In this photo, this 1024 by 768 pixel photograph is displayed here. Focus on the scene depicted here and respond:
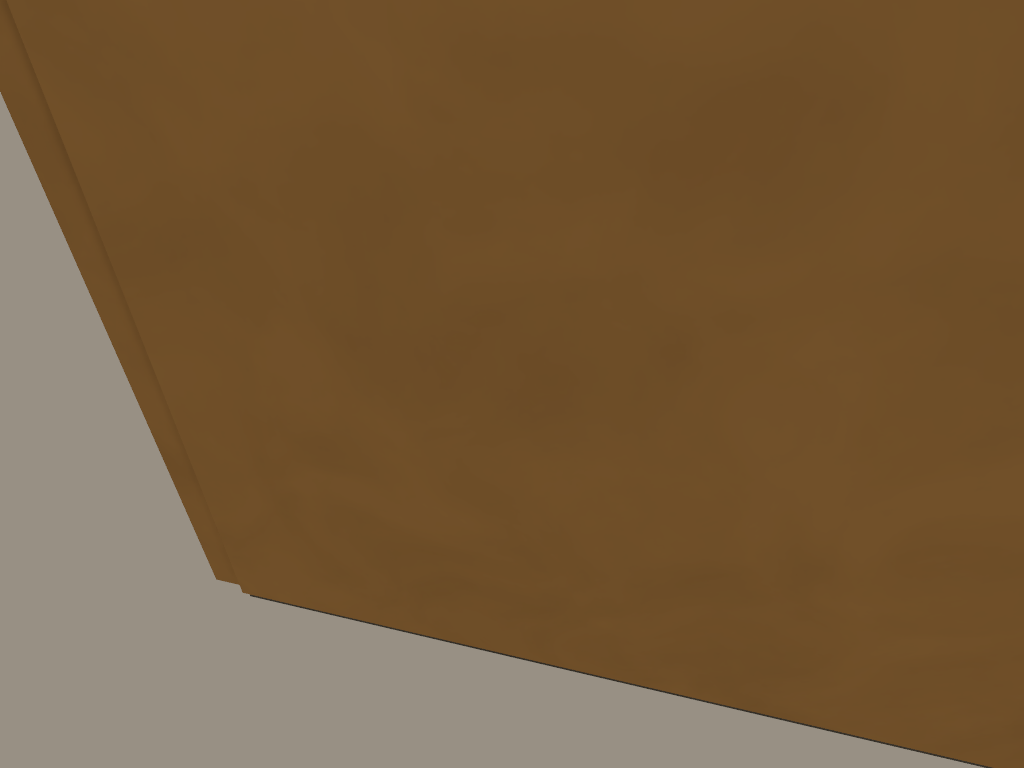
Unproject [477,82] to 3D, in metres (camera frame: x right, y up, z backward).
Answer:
(-0.042, 0.369, -0.562)

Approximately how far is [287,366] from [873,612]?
4.196 feet

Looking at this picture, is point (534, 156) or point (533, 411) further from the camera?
point (533, 411)

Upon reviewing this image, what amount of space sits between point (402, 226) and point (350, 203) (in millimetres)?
81

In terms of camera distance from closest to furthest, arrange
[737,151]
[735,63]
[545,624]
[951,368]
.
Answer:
[735,63] → [737,151] → [951,368] → [545,624]

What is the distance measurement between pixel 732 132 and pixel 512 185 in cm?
27.4

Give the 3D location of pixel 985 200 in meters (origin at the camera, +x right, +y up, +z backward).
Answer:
(0.557, 0.216, -0.540)

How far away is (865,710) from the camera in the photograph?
1.149 m

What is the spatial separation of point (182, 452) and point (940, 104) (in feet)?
4.771

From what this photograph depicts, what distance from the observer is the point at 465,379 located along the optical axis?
807 millimetres

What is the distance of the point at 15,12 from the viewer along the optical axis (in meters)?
0.608

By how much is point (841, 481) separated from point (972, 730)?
93.5cm

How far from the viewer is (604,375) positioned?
755 millimetres

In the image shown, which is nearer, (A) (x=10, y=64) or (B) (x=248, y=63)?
(B) (x=248, y=63)

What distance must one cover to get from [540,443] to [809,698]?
3.368ft

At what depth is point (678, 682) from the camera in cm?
122.7

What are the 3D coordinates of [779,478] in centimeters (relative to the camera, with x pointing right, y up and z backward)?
(47.1, -16.6, -80.8)

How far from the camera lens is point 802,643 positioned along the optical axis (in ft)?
3.435

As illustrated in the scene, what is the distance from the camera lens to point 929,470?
2.454 ft

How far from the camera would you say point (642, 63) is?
525 mm

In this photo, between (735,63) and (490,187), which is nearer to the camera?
(735,63)

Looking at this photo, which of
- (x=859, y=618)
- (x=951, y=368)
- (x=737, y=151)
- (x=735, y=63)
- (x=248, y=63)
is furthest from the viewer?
(x=859, y=618)

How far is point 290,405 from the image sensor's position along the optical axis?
2.999ft
